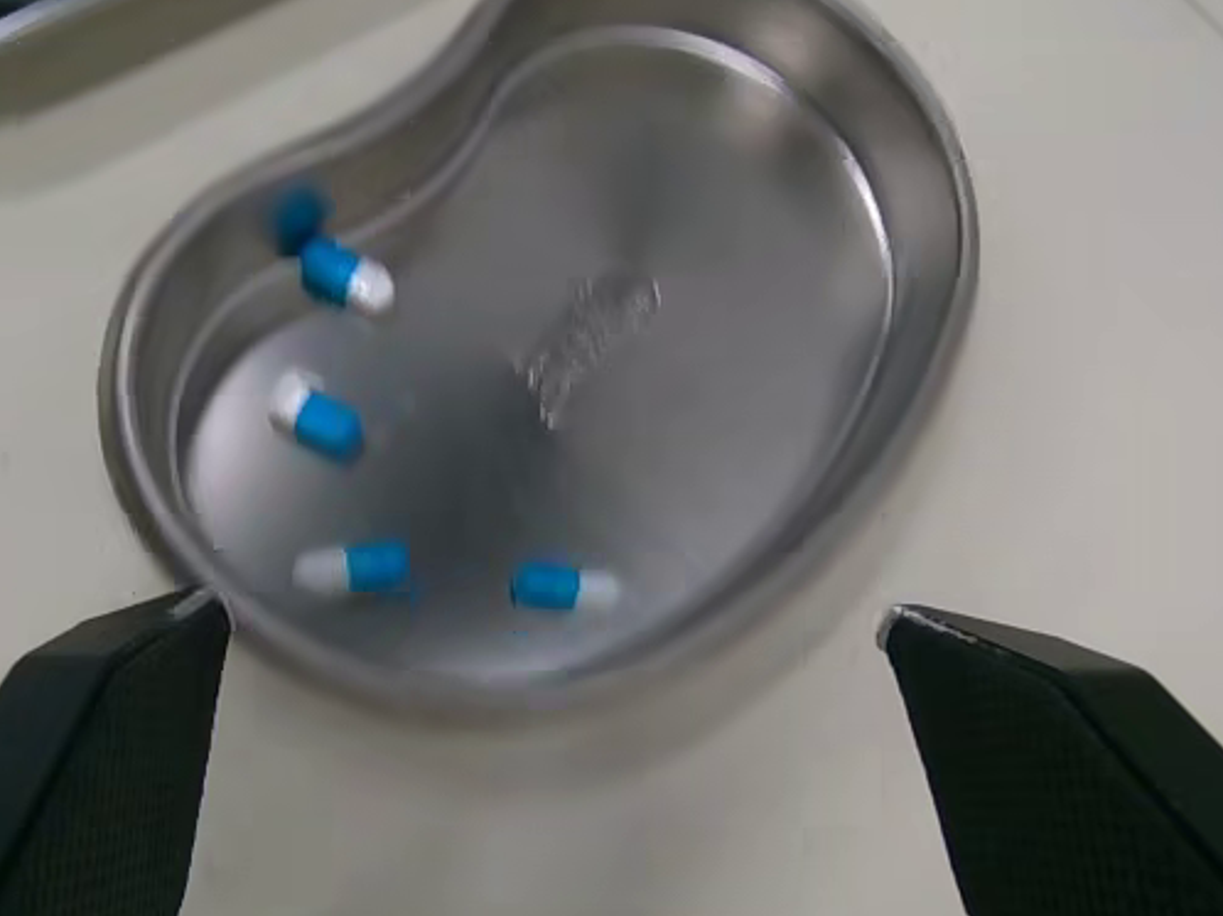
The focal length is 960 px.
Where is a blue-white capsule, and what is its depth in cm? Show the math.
Location: (541, 588)
Endpoints: (512, 586), (620, 586)
Size in the image = 620 − 512 = 108 px
True size ≈ 2.0 cm
Depth = focal length × true size / size in the image = 960 × 2.0 / 108 = 17.8 cm
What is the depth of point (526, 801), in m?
0.15
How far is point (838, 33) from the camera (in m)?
0.19
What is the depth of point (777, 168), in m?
0.20
